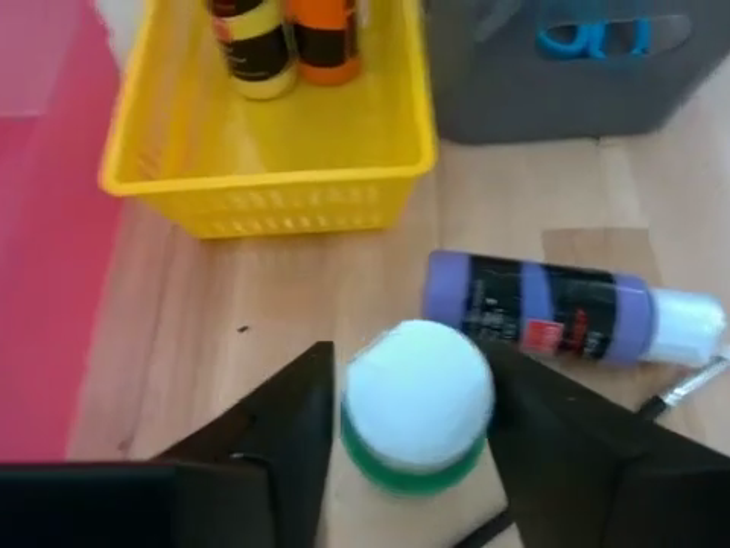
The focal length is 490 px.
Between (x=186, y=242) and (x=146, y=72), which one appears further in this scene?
(x=186, y=242)

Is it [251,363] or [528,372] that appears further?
[251,363]

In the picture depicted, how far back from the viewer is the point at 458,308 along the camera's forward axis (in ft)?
0.556

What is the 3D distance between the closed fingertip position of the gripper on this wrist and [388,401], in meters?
0.023

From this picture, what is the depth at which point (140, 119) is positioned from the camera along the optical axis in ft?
0.611

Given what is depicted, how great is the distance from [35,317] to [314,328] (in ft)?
0.319

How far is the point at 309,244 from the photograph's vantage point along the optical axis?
21.8 cm

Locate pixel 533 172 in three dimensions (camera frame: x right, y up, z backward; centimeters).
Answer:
(7.9, 4.7, -23.0)

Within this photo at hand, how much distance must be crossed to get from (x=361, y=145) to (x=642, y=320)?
14.4cm

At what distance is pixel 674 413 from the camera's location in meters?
0.179

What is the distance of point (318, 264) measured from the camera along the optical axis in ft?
0.702

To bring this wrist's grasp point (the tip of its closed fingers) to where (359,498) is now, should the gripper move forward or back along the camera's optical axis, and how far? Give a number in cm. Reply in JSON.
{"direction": "forward", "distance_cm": 6.2}

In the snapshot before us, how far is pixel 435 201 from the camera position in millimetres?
225

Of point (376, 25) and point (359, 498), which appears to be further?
point (376, 25)

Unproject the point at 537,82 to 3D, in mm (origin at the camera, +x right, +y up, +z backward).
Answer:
(70, 77, -199)

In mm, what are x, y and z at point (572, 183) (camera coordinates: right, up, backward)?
(96, 42, -226)

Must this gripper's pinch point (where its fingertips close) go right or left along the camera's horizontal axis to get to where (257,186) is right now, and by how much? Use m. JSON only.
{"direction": "left", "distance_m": 0.047}

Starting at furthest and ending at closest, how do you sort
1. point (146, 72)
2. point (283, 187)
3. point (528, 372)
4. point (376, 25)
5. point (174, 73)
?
point (376, 25) → point (174, 73) → point (146, 72) → point (283, 187) → point (528, 372)

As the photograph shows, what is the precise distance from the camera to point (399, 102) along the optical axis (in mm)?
220

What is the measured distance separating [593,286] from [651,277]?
0.054 m

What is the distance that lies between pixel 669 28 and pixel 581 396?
0.174 meters

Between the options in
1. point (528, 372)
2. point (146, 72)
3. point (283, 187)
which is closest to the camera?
point (528, 372)

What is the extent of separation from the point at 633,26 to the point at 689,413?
0.200 m

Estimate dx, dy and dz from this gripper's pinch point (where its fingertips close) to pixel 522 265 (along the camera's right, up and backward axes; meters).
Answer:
(0.045, 0.023, -0.065)

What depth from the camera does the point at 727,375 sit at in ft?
0.602

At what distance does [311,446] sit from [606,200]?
0.643 ft

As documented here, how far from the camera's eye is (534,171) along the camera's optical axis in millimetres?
230
